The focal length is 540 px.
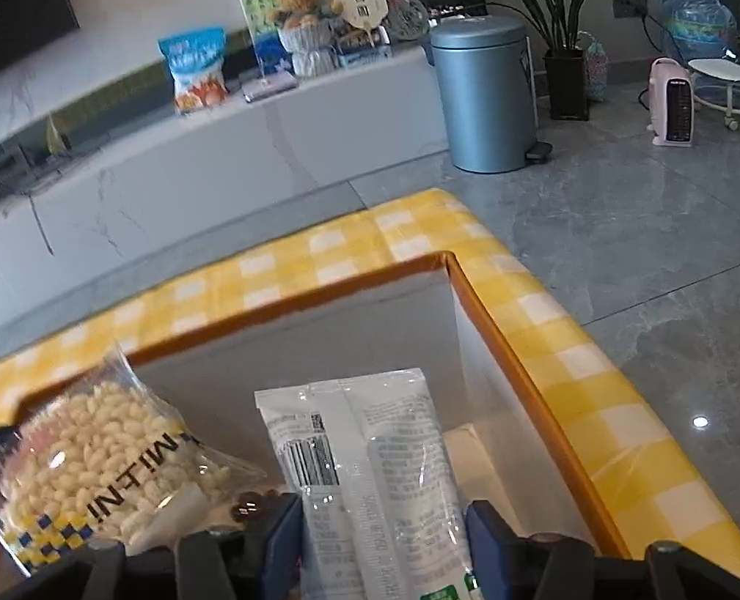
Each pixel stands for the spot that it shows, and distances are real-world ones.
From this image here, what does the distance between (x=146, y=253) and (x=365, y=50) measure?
83.9 cm

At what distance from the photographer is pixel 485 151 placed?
139.1cm

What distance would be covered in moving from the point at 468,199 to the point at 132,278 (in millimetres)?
912

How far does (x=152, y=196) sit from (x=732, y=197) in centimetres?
150.7

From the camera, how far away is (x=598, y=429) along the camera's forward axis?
26.9 centimetres

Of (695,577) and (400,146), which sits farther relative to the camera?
(400,146)

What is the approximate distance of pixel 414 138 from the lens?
1516 mm

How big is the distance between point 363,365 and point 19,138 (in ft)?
5.521

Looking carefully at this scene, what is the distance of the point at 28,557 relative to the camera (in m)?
0.159

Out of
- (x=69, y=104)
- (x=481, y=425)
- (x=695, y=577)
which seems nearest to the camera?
(x=695, y=577)

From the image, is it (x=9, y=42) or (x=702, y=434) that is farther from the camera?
(x=9, y=42)

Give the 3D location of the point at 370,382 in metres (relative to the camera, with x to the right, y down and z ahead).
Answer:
(0.000, 0.025, 0.165)

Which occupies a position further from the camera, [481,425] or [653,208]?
[653,208]

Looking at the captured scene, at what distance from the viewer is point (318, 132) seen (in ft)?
4.733

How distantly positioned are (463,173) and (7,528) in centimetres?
140.4

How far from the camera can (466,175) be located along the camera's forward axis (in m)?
1.432

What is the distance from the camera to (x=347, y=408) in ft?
0.519

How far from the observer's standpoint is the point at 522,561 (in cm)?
8.7

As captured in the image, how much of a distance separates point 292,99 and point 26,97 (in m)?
0.836

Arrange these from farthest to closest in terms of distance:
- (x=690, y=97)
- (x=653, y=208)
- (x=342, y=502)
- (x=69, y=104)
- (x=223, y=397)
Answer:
(x=69, y=104), (x=690, y=97), (x=653, y=208), (x=223, y=397), (x=342, y=502)

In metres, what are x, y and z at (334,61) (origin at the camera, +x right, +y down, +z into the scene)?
(-0.101, -0.679, 1.452)

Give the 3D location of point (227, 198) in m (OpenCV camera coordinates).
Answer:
(-0.389, -0.285, 1.469)

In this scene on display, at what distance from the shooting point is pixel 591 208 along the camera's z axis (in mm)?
1206
